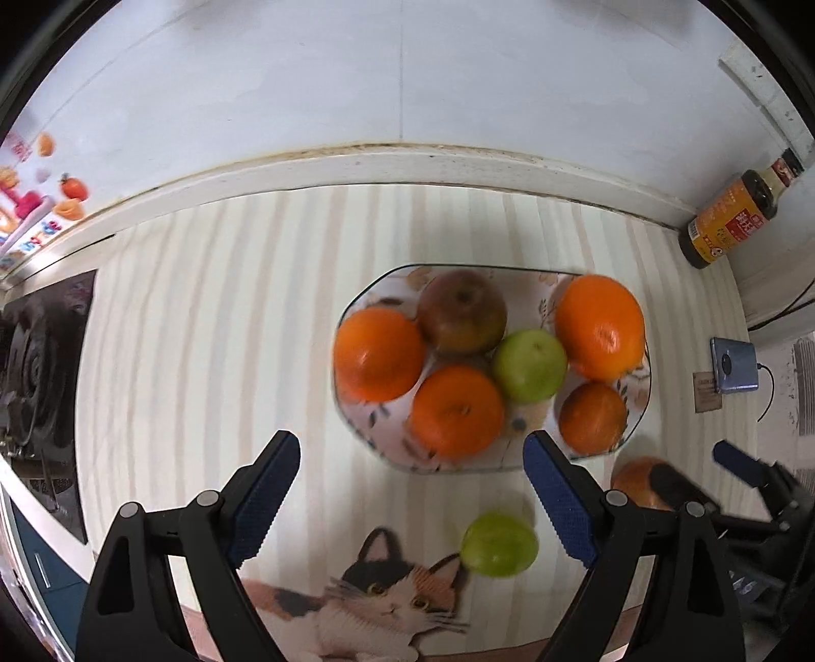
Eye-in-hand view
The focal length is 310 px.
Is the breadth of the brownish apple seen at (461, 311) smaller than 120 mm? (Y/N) Y
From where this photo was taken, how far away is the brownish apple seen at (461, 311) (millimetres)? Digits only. 195
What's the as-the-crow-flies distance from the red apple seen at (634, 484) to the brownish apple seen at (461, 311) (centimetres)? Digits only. 20.6
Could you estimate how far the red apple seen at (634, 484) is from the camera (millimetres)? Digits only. 191
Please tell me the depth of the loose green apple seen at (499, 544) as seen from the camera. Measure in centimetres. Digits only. 17.7
